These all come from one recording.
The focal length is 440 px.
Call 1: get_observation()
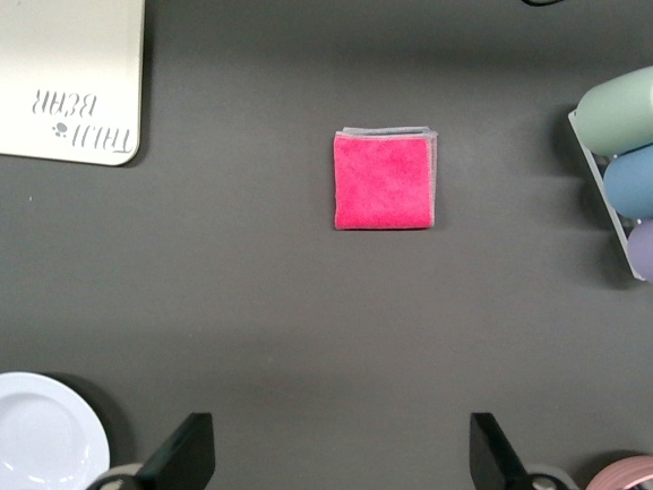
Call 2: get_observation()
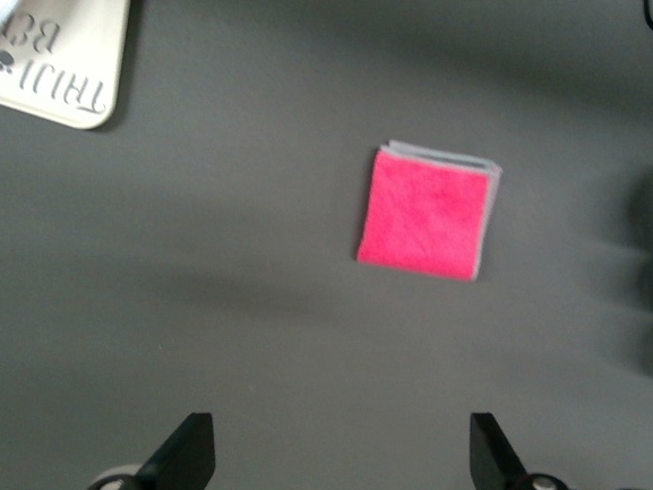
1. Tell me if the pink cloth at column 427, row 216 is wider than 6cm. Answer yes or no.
yes
